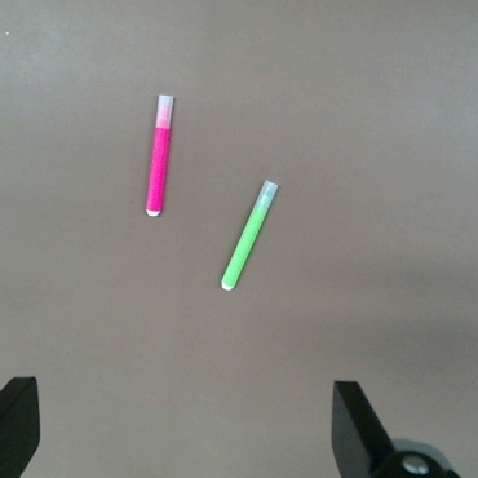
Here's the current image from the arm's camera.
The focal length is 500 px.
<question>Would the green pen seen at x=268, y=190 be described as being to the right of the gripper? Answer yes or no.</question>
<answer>Yes.</answer>
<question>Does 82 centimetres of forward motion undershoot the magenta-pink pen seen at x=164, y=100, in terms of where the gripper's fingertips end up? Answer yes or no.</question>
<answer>No.</answer>
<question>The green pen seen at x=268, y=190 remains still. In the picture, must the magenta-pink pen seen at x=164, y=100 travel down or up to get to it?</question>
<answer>down</answer>
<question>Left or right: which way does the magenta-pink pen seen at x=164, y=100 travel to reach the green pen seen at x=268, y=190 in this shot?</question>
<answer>right</answer>
